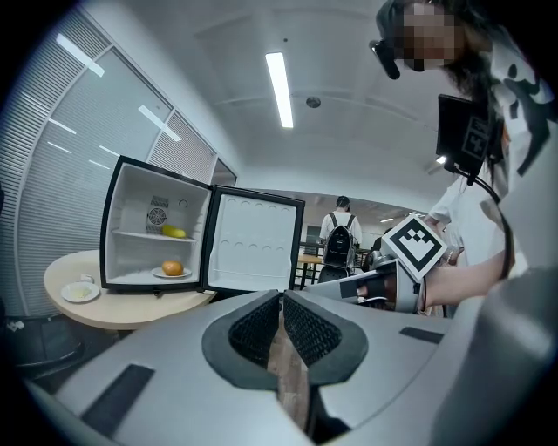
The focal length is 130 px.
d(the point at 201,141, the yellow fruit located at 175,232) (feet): 6.5
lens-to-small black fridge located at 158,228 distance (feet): 1.7
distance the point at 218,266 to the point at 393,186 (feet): 11.5
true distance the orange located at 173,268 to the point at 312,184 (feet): 9.0
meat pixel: Can't see any meat
